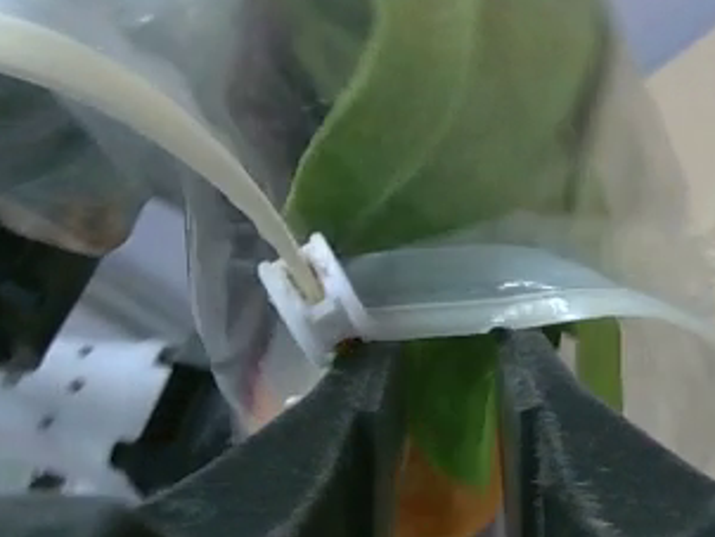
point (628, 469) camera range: 83 millimetres
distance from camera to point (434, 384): 140 millimetres
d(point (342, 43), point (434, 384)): 55 millimetres
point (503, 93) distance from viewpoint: 147 millimetres
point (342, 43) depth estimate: 146 millimetres
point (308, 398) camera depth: 107 millimetres
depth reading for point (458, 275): 142 millimetres
